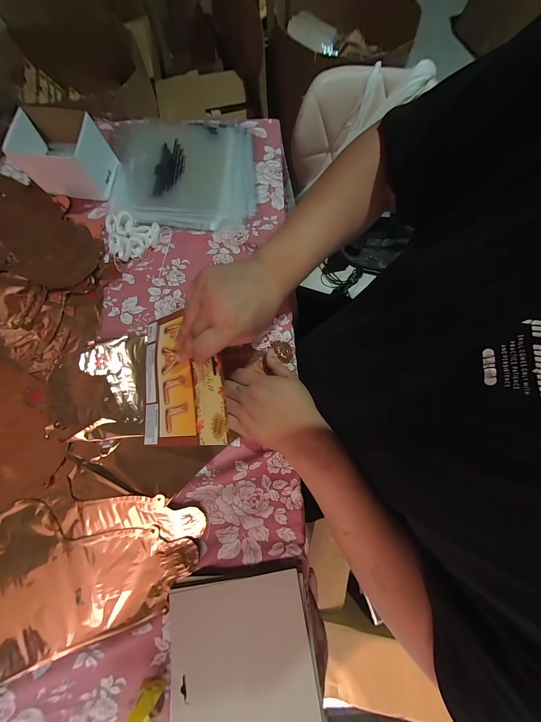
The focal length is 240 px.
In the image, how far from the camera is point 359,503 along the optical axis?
0.27 meters

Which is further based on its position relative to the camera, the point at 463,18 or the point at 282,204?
the point at 463,18

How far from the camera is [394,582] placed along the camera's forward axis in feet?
0.82

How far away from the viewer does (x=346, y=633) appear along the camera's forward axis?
72.6cm

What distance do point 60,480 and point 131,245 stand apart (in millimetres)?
380

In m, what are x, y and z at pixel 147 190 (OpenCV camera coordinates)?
(-0.223, -0.308, 0.434)

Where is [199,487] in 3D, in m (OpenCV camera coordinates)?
(-0.101, 0.179, 0.339)

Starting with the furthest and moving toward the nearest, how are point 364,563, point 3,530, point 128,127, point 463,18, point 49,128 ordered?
point 463,18 > point 128,127 > point 49,128 > point 3,530 > point 364,563

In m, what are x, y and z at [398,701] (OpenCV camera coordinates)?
(0.348, 0.927, 0.653)

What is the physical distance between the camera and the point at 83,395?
36.2cm

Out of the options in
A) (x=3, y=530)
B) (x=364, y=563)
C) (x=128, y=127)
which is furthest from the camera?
(x=128, y=127)

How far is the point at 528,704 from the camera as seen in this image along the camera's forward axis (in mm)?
157

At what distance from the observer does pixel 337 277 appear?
29.67 inches

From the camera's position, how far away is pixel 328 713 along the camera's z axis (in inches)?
34.88

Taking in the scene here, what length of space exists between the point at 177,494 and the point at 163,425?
98 mm

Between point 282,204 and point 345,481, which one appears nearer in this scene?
point 345,481

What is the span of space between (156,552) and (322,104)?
3.358ft

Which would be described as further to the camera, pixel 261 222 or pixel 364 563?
pixel 261 222

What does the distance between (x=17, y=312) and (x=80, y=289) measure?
0.10m

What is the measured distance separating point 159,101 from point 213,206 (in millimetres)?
1137

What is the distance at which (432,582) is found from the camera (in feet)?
0.73

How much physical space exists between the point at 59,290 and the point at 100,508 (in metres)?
0.35

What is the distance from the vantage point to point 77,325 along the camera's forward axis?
1.280 feet
